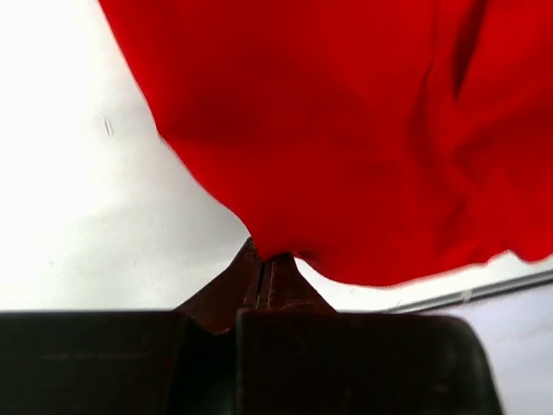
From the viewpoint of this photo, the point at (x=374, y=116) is 16.8 centimetres away.
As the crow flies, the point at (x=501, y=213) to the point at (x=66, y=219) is 22.5 centimetres.
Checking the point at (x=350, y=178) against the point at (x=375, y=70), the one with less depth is the point at (x=375, y=70).
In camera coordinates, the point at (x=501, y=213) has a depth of 19.6 centimetres.
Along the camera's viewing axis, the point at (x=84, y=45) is 14.5 centimetres out.
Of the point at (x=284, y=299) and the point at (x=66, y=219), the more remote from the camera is the point at (x=66, y=219).
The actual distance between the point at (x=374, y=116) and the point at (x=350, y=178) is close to 3.1 centimetres.
